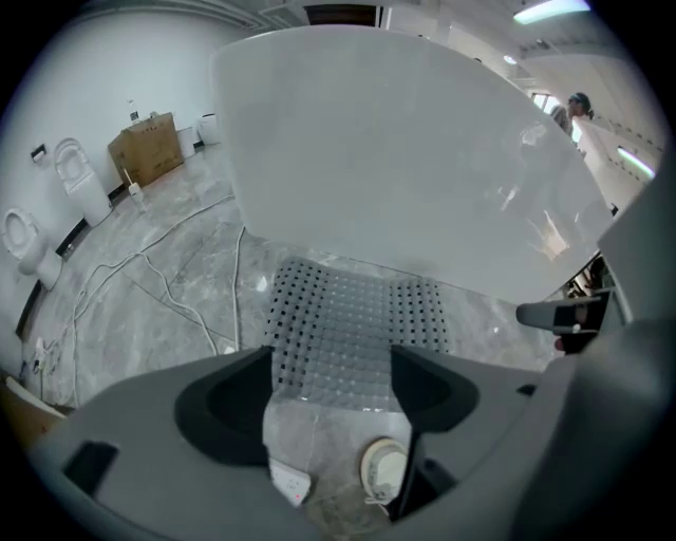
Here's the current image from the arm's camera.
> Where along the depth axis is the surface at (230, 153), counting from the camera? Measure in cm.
32.1
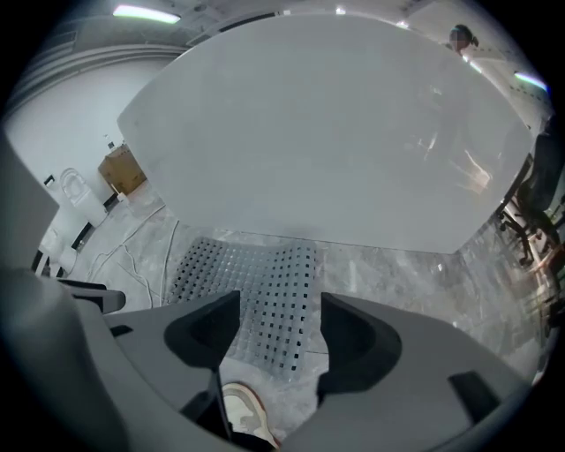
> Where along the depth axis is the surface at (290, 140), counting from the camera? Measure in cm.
24.9
